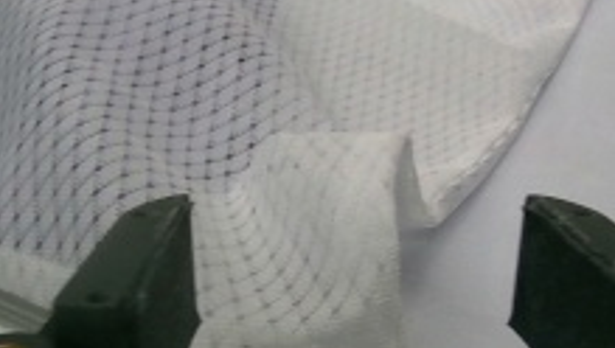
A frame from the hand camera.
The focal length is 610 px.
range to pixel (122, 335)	7 centimetres
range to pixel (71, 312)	7 centimetres
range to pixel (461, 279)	19 centimetres
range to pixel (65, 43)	19 centimetres
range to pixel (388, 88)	26 centimetres
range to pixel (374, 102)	26 centimetres
